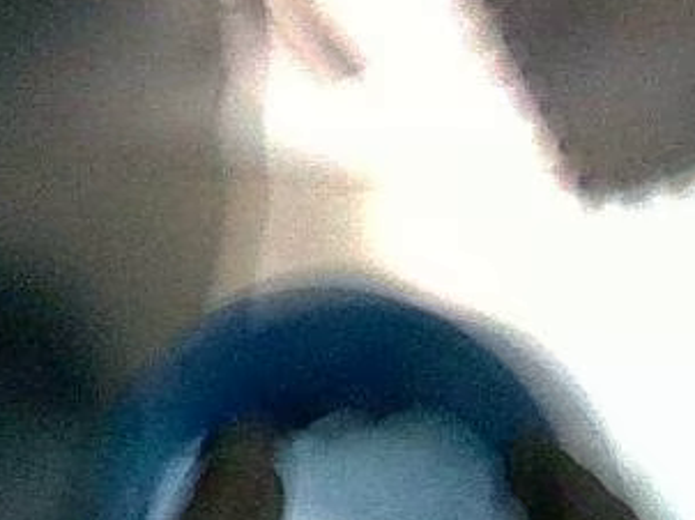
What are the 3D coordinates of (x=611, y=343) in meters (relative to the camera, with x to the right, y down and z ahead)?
(0.235, 0.076, 0.842)

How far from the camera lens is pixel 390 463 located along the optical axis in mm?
635

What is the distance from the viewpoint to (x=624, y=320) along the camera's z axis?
85.4cm

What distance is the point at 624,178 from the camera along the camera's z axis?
92.9 centimetres

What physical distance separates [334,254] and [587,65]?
0.352m

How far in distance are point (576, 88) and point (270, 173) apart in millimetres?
331

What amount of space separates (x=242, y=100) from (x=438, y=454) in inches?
16.79

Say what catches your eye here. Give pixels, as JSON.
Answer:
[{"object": "bin", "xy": [334, 364]}]

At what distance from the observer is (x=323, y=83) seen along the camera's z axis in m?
0.975

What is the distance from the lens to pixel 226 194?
0.829m

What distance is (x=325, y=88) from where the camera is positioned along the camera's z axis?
3.188ft

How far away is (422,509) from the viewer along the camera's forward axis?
621 mm

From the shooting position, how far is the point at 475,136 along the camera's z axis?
95.1 cm

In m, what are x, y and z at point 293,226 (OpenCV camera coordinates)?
(-0.052, -0.031, 0.884)
